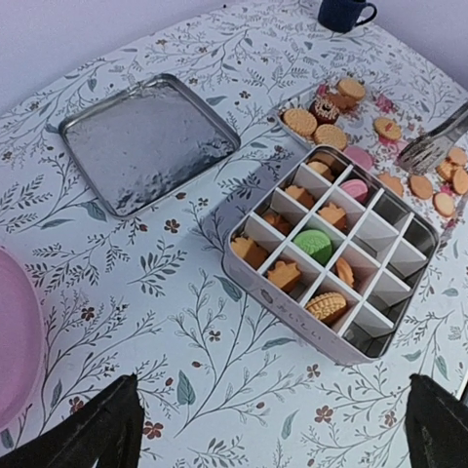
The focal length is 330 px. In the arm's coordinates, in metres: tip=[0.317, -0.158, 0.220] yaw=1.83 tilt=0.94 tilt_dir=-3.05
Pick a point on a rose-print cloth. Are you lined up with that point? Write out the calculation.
Rose-print cloth: pixel (137, 297)
Where the gripper would land if lowered straight down: (221, 391)
Offset right in the image ≈ -0.085 m
Offset up in the image ≈ 0.084 m
Image right, in the arm's axes = (cos(yaw), sin(yaw)) = (cos(1.83), sin(1.83)) = (-0.256, 0.967)
Image up, in the arm's axes = (-sin(yaw), cos(yaw)) = (-0.967, -0.256)
Move = offset right · image right + offset up · image up = -0.085 · (-0.256, 0.967) + 0.084 · (-0.967, -0.256) = (-0.059, -0.104) m
Target = tip + move = (0.317, -0.158) + (-0.059, -0.104) = (0.258, -0.262) m
Distance to move = √((-0.059)² + (-0.104)²) = 0.120 m
Lined up (within 0.02 m)? 0.120 ≥ 0.02, so no
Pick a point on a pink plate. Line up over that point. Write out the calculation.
Pink plate: pixel (1, 307)
Where the gripper would land if lowered straight down: (221, 391)
Offset right in the image ≈ -0.234 m
Offset up in the image ≈ 0.050 m
Image right, in the arm's axes = (cos(yaw), sin(yaw)) = (cos(1.83), sin(1.83)) = (-0.256, 0.967)
Image up, in the arm's axes = (-sin(yaw), cos(yaw)) = (-0.967, -0.256)
Move = offset right · image right + offset up · image up = -0.234 · (-0.256, 0.967) + 0.050 · (-0.967, -0.256) = (0.012, -0.239) m
Target = tip + move = (0.317, -0.158) + (0.012, -0.239) = (0.329, -0.397) m
Distance to move = √(0.012² + (-0.239)²) = 0.239 m
Lined up before moving (within 0.02 m)? 0.239 ≥ 0.02, so no
